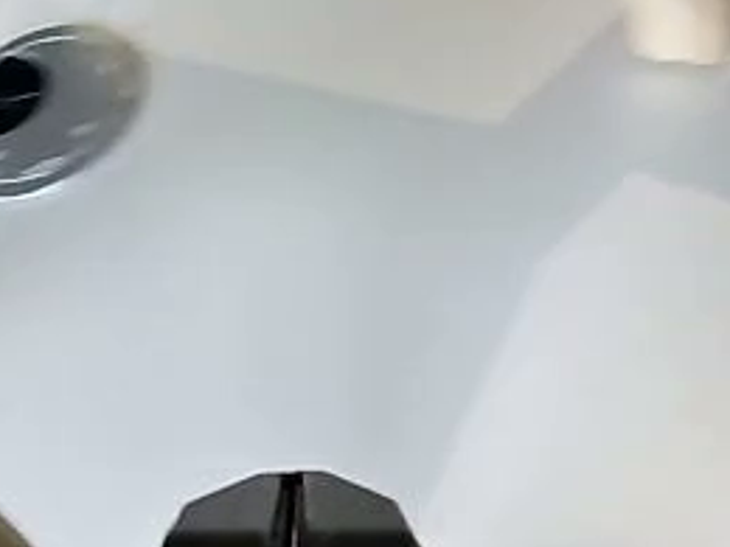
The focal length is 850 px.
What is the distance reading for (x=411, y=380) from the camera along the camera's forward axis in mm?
166

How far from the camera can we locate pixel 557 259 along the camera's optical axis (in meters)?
0.176

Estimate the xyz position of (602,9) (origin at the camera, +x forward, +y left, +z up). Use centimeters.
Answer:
(21.2, -5.2, 5.7)

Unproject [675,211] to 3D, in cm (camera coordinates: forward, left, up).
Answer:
(17.6, -5.9, 1.1)

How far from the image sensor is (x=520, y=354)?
0.541ft

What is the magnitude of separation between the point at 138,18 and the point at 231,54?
0.038 meters

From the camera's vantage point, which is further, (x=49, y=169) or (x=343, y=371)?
(x=49, y=169)

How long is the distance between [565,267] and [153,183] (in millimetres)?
102

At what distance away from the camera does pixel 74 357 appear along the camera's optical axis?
0.617ft

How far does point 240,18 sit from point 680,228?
0.131 meters

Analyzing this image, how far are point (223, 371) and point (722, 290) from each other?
0.097 m

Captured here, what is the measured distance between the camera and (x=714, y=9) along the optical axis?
19.4 cm

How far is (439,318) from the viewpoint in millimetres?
174

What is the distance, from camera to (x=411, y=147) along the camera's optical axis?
0.202 metres

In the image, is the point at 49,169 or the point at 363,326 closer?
the point at 363,326

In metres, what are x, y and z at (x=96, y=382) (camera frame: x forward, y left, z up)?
(0.183, 0.059, -0.024)

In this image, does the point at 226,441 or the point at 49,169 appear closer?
the point at 226,441

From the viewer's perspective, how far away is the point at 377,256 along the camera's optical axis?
18.6 cm

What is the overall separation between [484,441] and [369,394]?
25 mm

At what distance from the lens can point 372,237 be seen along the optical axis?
0.621 feet

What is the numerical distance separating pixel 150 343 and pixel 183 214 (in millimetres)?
36
